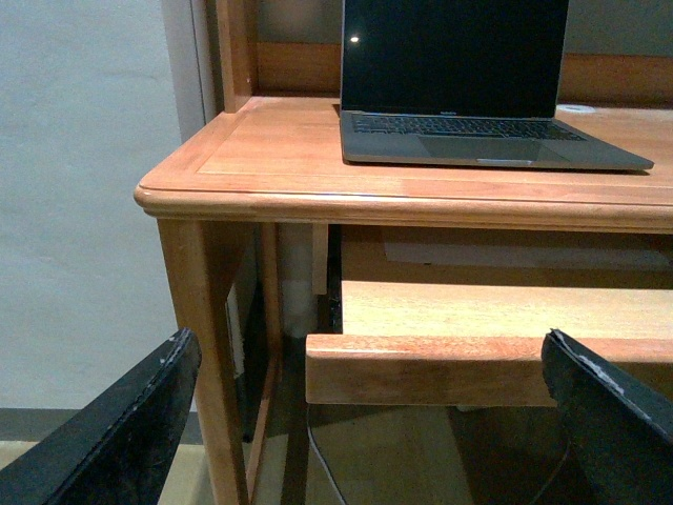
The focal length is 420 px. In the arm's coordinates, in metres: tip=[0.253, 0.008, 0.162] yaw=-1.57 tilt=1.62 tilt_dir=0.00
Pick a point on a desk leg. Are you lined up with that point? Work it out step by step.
Desk leg: pixel (204, 251)
Where the gripper would land if it went straight down: (360, 492)
Offset right in the image ≈ -0.123 m
Offset up in the image ≈ 0.257 m
Image right, in the arm's axes = (cos(yaw), sin(yaw)) = (cos(-1.57), sin(-1.57)) = (0.001, -1.000)
Image up, in the arm's axes = (-sin(yaw), cos(yaw)) = (1.000, 0.001)
Move = offset right × image right + offset up × image up = -0.123 × (0.001, -1.000) + 0.257 × (1.000, 0.001) = (0.257, 0.123) m
Target = tip + move = (0.253, 0.008) + (0.257, 0.123) = (0.510, 0.131) m
Distance to move = √(0.257² + 0.123²) = 0.285 m
Lined up (within 0.02 m)? 0.285 ≥ 0.02, so no
